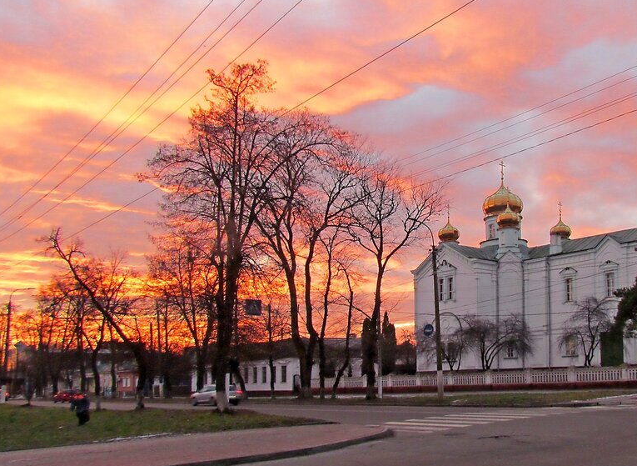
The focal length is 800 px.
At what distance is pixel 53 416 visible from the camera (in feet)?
123

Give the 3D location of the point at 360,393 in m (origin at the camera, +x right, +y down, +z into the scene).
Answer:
(3.29, 12.33, 61.72)

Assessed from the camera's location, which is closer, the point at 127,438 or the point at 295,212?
the point at 127,438

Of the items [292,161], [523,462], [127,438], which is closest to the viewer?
[523,462]

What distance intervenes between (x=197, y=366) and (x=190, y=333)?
307 cm

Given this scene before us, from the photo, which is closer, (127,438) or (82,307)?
(127,438)

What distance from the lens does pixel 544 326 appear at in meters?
74.7

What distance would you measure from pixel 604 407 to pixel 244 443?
15.5m

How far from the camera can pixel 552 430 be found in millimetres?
19935

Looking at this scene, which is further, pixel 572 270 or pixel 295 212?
pixel 572 270

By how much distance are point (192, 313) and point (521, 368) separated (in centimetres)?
3827

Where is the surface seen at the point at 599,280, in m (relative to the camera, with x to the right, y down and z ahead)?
(25.35, 4.30, 70.54)

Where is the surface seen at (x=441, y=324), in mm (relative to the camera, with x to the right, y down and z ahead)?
(11936, 8862, 76935)

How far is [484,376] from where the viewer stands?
183ft

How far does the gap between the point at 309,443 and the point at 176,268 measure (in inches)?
1054

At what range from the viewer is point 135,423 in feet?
92.4

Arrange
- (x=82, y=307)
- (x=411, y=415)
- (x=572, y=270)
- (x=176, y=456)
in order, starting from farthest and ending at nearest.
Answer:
(x=572, y=270) → (x=82, y=307) → (x=411, y=415) → (x=176, y=456)

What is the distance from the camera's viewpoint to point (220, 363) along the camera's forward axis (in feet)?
101

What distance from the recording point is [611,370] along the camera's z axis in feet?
151

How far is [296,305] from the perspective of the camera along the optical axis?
46.4 m

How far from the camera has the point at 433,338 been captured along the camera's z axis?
228 feet

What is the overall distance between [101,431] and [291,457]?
10.0 metres

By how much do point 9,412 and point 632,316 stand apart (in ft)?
124
